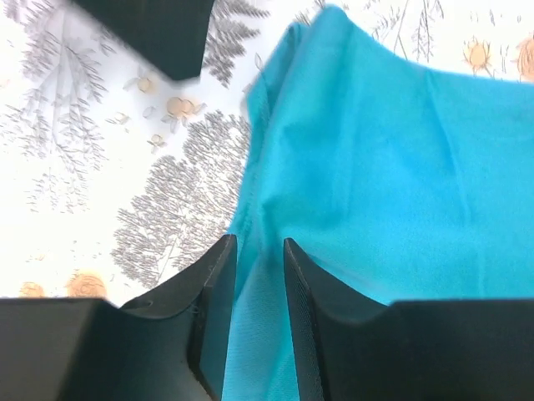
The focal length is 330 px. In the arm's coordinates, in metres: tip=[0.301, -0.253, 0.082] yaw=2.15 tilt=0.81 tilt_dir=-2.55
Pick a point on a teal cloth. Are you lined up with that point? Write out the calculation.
Teal cloth: at (390, 163)
Where the gripper would land if it went straight down: (258, 238)
Error right in the picture ≈ 0.072 m
Error up in the picture ≈ 0.039 m
Picture right, in the arm's axes = (cos(yaw), sin(yaw)) = (cos(2.15), sin(2.15)) = (-0.547, 0.837)
Picture up, in the arm's axes = (-sin(yaw), cos(yaw)) = (-0.837, -0.547)
Move = error right · picture right + error up · picture up = 0.072 · (-0.547, 0.837) + 0.039 · (-0.837, -0.547) = (-0.072, 0.039) m
Target = tip + move = (0.301, -0.253) + (-0.072, 0.039) = (0.229, -0.214) m
Length of the move = √((-0.072)² + 0.039²) = 0.082 m
Lined up (within 0.02 m)? 0.082 ≥ 0.02, so no
